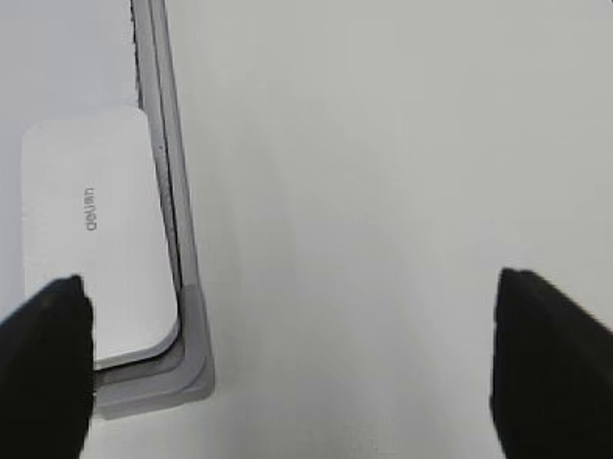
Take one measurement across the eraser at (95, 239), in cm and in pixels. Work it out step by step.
Physical span ≈ 6.6 cm
Endpoints: (21, 251), (164, 229)
Span in pixels = √((164 - 21)² + (251 - 229)²) = 145 px
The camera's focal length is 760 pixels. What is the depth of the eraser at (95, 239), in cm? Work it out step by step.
Distance = focal length × physical span / span in pixels = 760 × 6.6 / 145 = 34.6 cm
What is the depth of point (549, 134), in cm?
41.7
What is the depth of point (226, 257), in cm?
36.7
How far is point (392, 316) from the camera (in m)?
0.35
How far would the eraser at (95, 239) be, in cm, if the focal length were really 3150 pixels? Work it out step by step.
Distance = focal length × physical span / span in pixels = 3150 × 6.6 / 145 = 143.4 cm
